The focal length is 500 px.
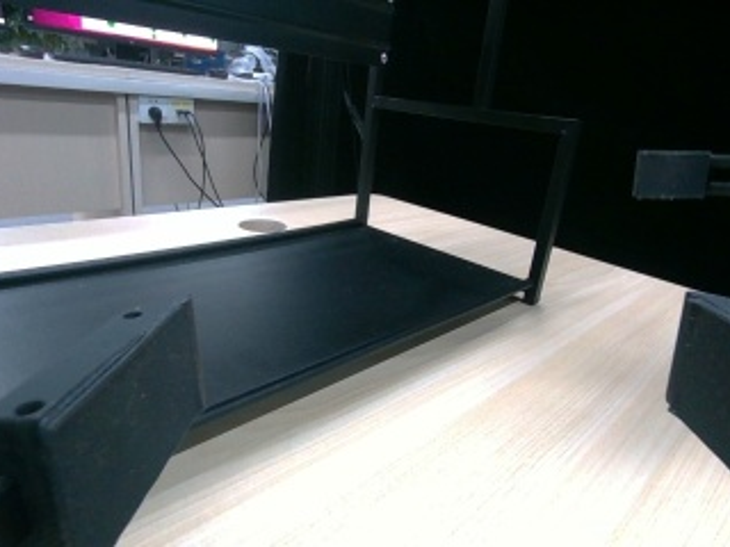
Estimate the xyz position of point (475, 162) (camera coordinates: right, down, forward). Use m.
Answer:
(0.285, -0.283, 1.250)

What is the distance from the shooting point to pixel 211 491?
7.27 inches

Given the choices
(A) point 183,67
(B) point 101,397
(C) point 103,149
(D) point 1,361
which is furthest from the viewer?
(A) point 183,67

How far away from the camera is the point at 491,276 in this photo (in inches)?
15.88

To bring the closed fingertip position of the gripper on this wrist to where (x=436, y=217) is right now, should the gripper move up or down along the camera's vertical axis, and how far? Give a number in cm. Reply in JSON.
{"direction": "up", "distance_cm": 7.9}

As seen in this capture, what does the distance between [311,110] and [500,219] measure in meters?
0.673

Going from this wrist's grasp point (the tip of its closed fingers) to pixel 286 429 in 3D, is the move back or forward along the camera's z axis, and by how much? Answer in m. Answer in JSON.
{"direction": "forward", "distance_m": 0.110}

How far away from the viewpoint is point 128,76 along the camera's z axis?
1.520 meters

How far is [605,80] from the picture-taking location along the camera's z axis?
104.2cm

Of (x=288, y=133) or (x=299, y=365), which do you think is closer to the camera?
(x=299, y=365)

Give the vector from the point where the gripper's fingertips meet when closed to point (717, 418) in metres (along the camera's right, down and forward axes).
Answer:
(0.044, 0.019, -0.030)

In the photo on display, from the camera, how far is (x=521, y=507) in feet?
0.609

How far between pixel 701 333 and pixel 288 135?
1519 mm

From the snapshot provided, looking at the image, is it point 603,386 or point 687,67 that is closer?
point 603,386

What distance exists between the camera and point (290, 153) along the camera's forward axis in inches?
60.21

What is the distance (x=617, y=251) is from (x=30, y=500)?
117.7cm

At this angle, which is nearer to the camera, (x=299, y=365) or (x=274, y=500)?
(x=274, y=500)

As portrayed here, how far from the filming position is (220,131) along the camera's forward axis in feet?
5.785

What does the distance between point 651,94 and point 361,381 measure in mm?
1033

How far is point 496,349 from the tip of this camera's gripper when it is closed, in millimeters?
210

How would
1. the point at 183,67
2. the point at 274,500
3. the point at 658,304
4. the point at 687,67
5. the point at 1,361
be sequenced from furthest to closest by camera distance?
the point at 183,67, the point at 687,67, the point at 658,304, the point at 1,361, the point at 274,500

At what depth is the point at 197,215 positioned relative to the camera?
54.5cm

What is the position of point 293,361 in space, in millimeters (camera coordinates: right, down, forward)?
(-37, 46, 261)

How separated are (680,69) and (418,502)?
3.604ft

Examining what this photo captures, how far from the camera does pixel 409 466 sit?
0.204m

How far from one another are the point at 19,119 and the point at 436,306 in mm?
1458

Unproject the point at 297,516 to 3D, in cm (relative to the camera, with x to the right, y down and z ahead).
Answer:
(-2.4, 8.6, 17.6)
